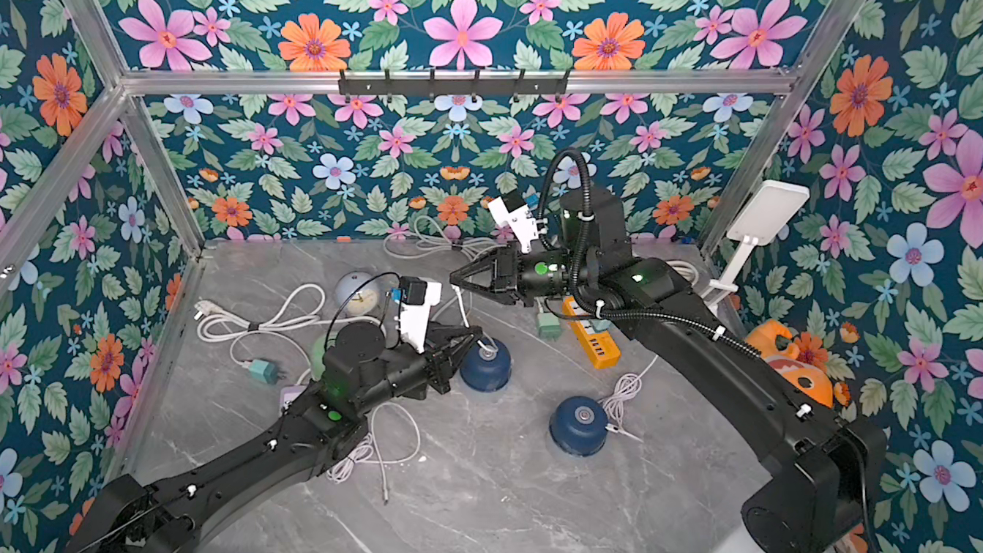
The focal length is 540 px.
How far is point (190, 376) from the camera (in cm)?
101.2
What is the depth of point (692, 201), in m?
1.189
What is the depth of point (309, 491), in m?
0.876
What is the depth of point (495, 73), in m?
0.947
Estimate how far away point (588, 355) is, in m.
1.027
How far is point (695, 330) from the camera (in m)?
0.517
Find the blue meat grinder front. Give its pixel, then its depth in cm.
(577, 423), 83.1 cm
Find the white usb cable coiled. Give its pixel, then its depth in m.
(627, 386), 0.966 m
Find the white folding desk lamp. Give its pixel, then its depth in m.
(757, 221), 0.868 m
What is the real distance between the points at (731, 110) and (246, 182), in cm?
97.2
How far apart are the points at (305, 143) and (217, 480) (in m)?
0.749
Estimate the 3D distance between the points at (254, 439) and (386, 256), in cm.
70.0
